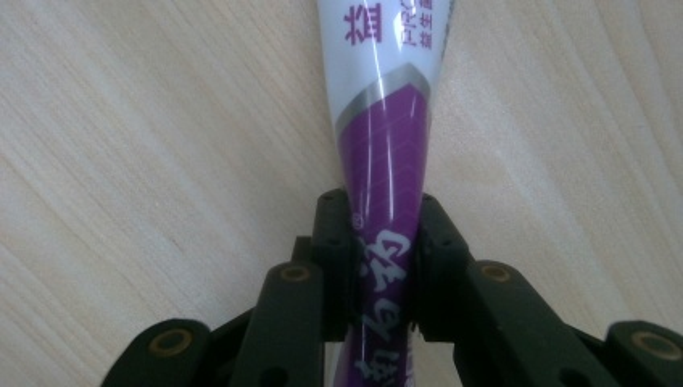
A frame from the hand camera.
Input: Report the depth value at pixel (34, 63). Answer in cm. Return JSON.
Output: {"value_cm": 10.0}
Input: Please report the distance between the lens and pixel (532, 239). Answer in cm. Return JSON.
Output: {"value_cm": 11.7}
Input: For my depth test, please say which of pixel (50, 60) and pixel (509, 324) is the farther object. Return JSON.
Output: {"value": "pixel (50, 60)"}
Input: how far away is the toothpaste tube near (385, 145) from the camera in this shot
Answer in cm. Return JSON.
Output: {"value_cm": 7.4}
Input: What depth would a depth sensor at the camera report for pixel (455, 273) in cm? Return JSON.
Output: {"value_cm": 7.3}
